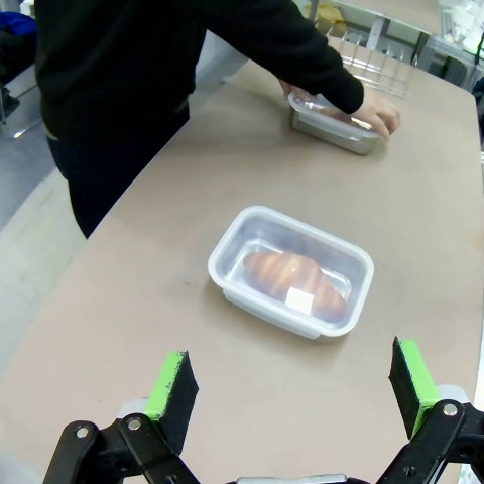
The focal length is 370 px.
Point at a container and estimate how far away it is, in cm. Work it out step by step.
Pixel: (260, 232)
Opposite edges: (218, 243), (362, 305)
Apparent size = √((362 − 218)² + (305 − 243)²) = 157 px
Physical size ≈ 19.7 cm
Depth = focal length × physical size ÷ apparent size = 370 × 19.7 ÷ 157 = 46.4 cm
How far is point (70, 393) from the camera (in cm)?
36.7
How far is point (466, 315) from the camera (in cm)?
51.2
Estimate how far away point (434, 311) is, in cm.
50.8
